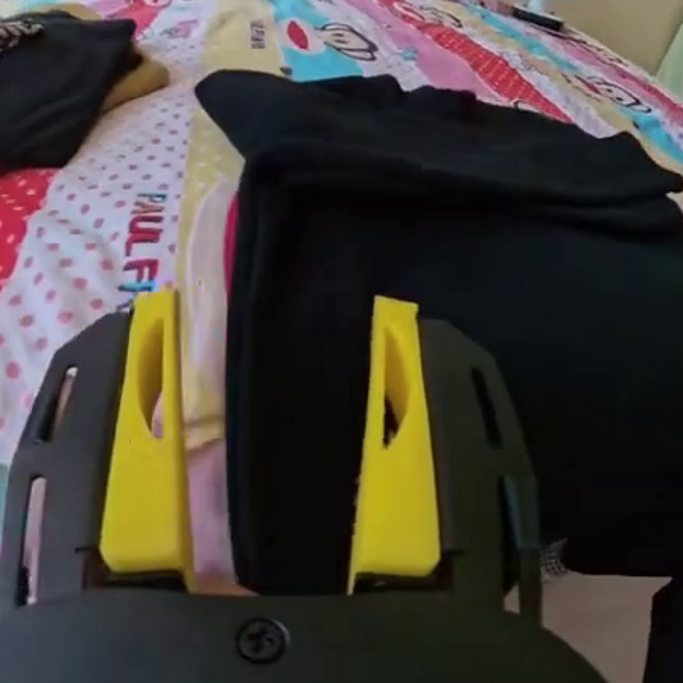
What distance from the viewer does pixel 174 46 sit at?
1.706 feet

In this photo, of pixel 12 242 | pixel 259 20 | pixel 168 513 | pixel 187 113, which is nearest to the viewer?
pixel 168 513

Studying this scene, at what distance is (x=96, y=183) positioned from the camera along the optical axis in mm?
300

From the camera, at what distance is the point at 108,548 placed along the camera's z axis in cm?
6.0

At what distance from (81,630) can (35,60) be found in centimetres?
50.7

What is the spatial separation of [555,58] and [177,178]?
3.665 ft

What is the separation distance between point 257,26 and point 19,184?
0.553m

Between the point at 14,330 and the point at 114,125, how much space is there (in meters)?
0.277

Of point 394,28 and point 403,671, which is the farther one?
point 394,28

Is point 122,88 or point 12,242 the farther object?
point 122,88

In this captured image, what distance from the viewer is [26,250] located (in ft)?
0.793

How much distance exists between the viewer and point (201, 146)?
0.352 metres

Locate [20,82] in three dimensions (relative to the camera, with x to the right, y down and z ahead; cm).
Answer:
(-31.0, -25.2, 29.5)

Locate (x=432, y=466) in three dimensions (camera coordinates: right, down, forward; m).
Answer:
(0.018, 0.024, 0.080)

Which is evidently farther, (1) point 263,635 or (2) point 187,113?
(2) point 187,113

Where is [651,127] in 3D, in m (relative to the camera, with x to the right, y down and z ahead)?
(0.670, -0.425, 0.708)

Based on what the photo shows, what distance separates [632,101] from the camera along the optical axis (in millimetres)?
800

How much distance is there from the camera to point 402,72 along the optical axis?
0.591 m

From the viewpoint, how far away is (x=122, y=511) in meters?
0.065

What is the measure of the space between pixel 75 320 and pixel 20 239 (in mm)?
110

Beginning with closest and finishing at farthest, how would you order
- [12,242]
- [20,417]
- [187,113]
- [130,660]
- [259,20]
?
[130,660] → [20,417] → [12,242] → [187,113] → [259,20]

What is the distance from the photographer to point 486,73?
664mm

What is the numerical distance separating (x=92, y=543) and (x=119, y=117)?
1.511ft
